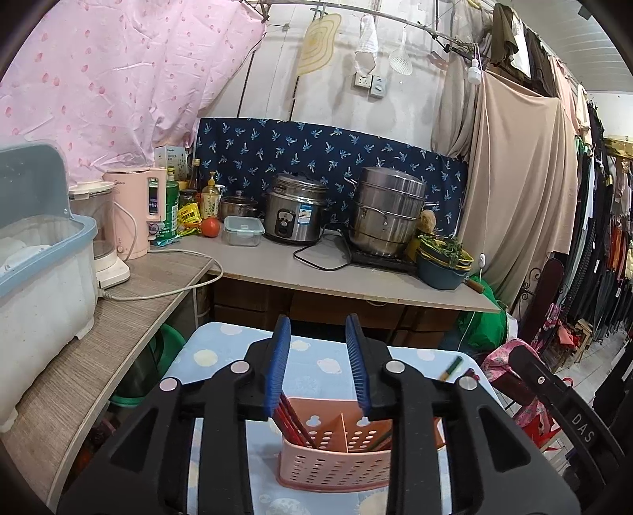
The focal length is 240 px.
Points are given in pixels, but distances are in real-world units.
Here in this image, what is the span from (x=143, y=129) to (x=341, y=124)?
3.123ft

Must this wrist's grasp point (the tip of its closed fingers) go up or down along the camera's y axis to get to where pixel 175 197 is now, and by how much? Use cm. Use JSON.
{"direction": "up", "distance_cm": 23.0}

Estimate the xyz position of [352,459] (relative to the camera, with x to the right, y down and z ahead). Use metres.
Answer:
(0.032, 0.184, 0.163)

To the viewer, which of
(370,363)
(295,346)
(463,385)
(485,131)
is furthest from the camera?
(485,131)

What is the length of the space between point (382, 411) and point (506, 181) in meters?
1.413

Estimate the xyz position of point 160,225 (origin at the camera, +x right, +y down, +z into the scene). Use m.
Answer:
(-0.512, -0.104, 0.673)

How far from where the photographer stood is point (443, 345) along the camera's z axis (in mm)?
1001

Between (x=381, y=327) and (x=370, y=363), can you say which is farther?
(x=381, y=327)

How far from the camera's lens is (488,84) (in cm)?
82.1

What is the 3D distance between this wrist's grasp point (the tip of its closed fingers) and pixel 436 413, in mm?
81

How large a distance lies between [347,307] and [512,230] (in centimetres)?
108.4

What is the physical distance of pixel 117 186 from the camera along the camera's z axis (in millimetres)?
436

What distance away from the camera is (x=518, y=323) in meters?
1.065

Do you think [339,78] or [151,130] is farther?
[339,78]

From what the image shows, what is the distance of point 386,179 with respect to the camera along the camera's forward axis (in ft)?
2.688

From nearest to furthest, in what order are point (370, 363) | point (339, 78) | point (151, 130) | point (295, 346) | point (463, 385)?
point (463, 385)
point (370, 363)
point (295, 346)
point (151, 130)
point (339, 78)

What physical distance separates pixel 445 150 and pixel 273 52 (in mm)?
1104

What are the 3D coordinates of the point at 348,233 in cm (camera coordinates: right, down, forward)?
(13.2, -9.6, 101.3)

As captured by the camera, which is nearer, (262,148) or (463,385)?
(463,385)

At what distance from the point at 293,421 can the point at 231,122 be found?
1244 millimetres

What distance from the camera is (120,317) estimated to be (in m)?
0.334

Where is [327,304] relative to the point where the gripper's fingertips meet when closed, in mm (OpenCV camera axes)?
(34, 122, 672)

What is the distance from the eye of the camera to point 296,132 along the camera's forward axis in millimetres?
1058

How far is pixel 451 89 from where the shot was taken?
97.7 centimetres

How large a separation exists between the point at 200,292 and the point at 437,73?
5.522 feet

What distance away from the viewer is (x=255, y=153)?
109.9 centimetres

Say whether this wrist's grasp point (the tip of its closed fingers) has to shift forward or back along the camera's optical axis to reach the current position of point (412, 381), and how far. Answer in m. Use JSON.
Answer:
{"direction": "back", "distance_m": 0.062}
